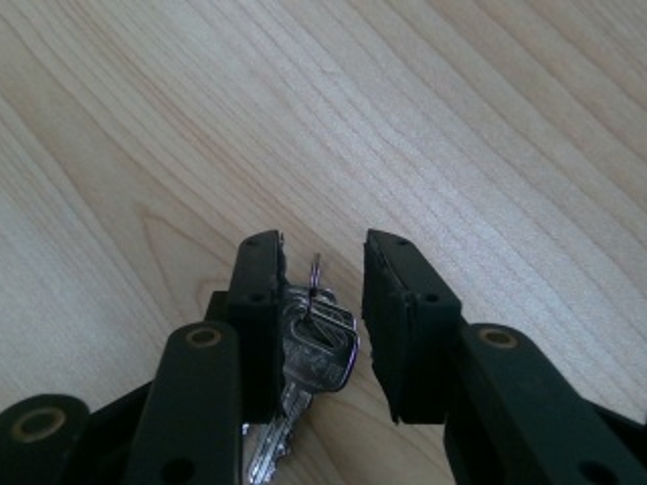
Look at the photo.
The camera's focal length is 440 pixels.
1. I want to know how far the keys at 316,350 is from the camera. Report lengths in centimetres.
12.2 cm
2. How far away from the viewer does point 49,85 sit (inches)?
5.4 in
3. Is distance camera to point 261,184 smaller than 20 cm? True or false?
True
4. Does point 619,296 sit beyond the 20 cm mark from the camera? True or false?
False
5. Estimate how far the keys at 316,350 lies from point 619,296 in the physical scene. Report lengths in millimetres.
90 mm
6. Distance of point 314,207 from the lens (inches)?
5.3 in
